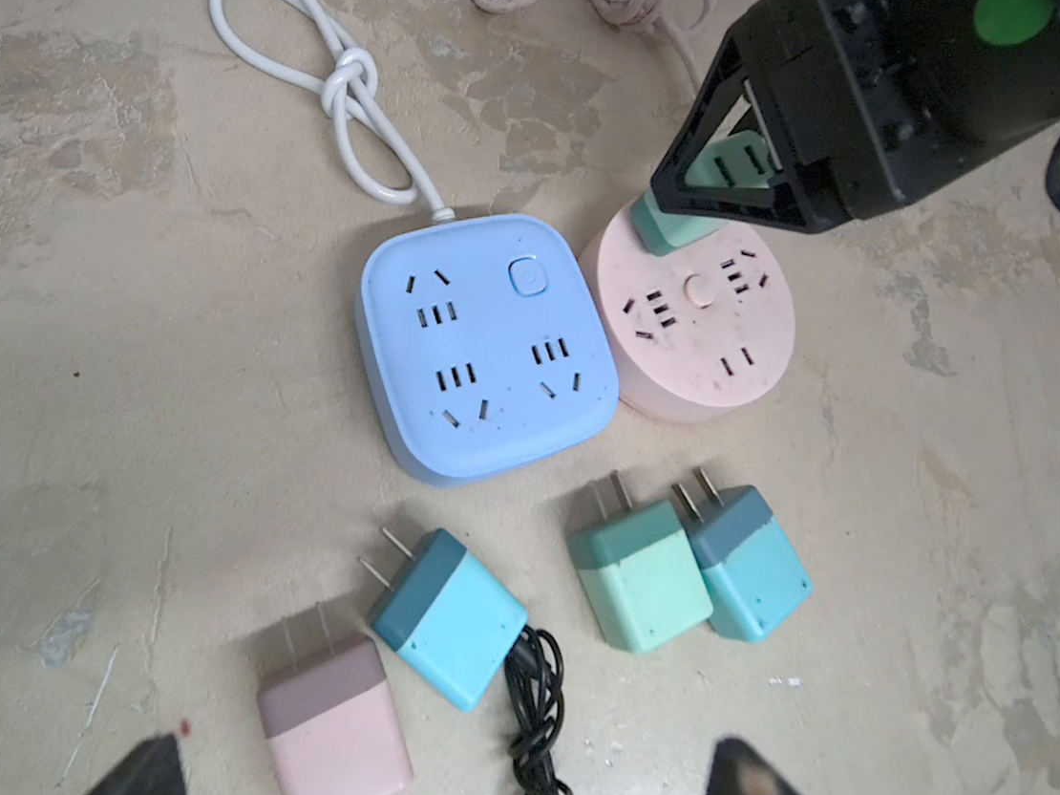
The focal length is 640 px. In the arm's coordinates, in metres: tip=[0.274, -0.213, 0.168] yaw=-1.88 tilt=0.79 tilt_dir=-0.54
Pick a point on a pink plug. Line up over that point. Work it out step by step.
Pink plug: at (335, 735)
Where the gripper would land: (346, 610)
Offset right in the image ≈ -0.005 m
Offset up in the image ≈ -0.033 m
Image right, in the arm's axes = (cos(yaw), sin(yaw)) = (cos(-1.88), sin(-1.88)) = (-0.304, -0.953)
Image up, in the arm's axes = (-sin(yaw), cos(yaw)) = (0.953, -0.304)
Move = offset right * image right + offset up * image up = -0.005 * (-0.304, -0.953) + (-0.033) * (0.953, -0.304) = (-0.030, 0.015) m
New position = tip + move = (0.274, -0.213) + (-0.030, 0.015) = (0.244, -0.198) m
Distance to move = sqrt((-0.030)^2 + 0.015^2) = 0.034 m
Lined up to begin with (within 0.02 m)? 0.034 >= 0.02, so no
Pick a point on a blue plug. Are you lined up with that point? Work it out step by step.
Blue plug: at (450, 625)
Where the gripper would land: (346, 610)
Offset right in the image ≈ 0.034 m
Offset up in the image ≈ -0.004 m
Image right, in the arm's axes = (cos(yaw), sin(yaw)) = (cos(-1.88), sin(-1.88)) = (-0.304, -0.953)
Image up, in the arm's axes = (-sin(yaw), cos(yaw)) = (0.953, -0.304)
Move = offset right * image right + offset up * image up = 0.034 * (-0.304, -0.953) + (-0.004) * (0.953, -0.304) = (-0.014, -0.031) m
New position = tip + move = (0.274, -0.213) + (-0.014, -0.031) = (0.260, -0.244) m
Distance to move = sqrt((-0.014)^2 + (-0.031)^2) = 0.034 m
Lined up (within 0.02 m)? 0.034 >= 0.02, so no
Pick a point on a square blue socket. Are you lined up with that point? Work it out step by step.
Square blue socket: at (488, 348)
Where the gripper would land: (346, 610)
Offset right in the image ≈ 0.050 m
Offset up in the image ≈ 0.092 m
Image right, in the arm's axes = (cos(yaw), sin(yaw)) = (cos(-1.88), sin(-1.88)) = (-0.304, -0.953)
Image up, in the arm's axes = (-sin(yaw), cos(yaw)) = (0.953, -0.304)
Move = offset right * image right + offset up * image up = 0.050 * (-0.304, -0.953) + 0.092 * (0.953, -0.304) = (0.072, -0.076) m
New position = tip + move = (0.274, -0.213) + (0.072, -0.076) = (0.346, -0.289) m
Distance to move = sqrt(0.072^2 + (-0.076)^2) = 0.105 m
Lined up (within 0.02 m)? 0.105 >= 0.02, so no
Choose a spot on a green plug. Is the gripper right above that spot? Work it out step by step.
Green plug: at (638, 585)
Where the gripper would land: (346, 610)
Offset right in the image ≈ 0.108 m
Offset up in the image ≈ 0.007 m
Image right, in the arm's axes = (cos(yaw), sin(yaw)) = (cos(-1.88), sin(-1.88)) = (-0.304, -0.953)
Image up, in the arm's axes = (-sin(yaw), cos(yaw)) = (0.953, -0.304)
Move = offset right * image right + offset up * image up = 0.108 * (-0.304, -0.953) + 0.007 * (0.953, -0.304) = (-0.026, -0.105) m
New position = tip + move = (0.274, -0.213) + (-0.026, -0.105) = (0.248, -0.318) m
Distance to move = sqrt((-0.026)^2 + (-0.105)^2) = 0.108 m
Lined up (within 0.02 m)? 0.108 >= 0.02, so no
